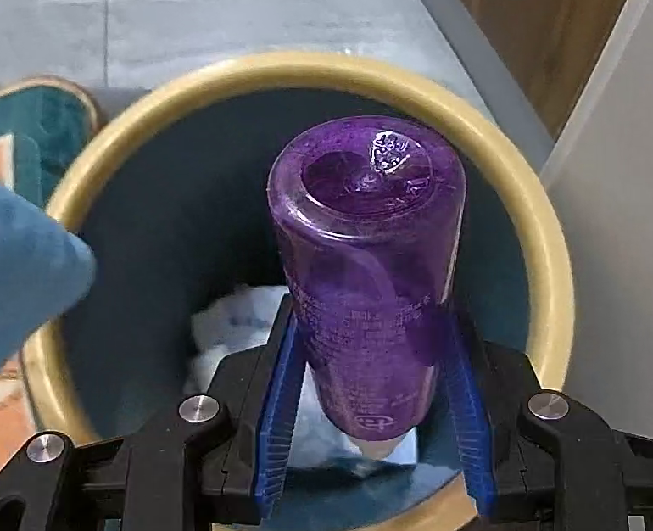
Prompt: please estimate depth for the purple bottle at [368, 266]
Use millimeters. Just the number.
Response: 79

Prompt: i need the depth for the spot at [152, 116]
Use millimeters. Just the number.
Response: 266

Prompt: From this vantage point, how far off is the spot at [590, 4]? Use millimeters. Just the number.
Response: 304

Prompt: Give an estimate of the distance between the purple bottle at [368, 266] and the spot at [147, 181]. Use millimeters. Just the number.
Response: 240

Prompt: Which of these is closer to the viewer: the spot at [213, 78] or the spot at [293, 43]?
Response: spot at [213, 78]

